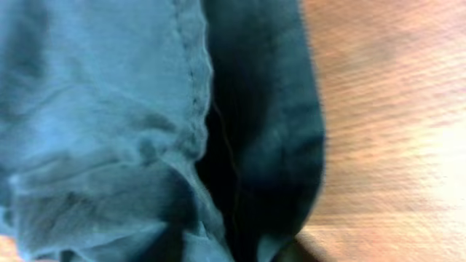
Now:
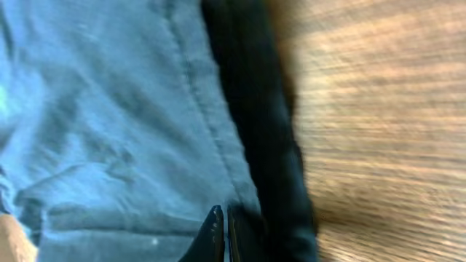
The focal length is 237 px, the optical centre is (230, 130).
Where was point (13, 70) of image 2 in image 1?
out of view
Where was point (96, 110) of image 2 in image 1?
out of view
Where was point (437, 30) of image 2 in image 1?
out of view
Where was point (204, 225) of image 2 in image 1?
on the gripper
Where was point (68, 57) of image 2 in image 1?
out of view
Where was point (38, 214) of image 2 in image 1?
out of view
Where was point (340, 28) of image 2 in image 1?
out of view
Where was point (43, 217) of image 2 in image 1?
out of view
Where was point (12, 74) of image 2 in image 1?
out of view
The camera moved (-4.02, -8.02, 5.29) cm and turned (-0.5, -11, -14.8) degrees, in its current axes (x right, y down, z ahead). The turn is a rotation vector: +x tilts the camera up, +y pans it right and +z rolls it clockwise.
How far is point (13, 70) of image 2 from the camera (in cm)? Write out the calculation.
Match in image 1: out of view, so can't triangulate
Estimated depth ~ 20.0 cm
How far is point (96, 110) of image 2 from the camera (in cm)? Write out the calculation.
Match in image 1: out of view, so can't triangulate
Estimated depth ~ 14.6 cm
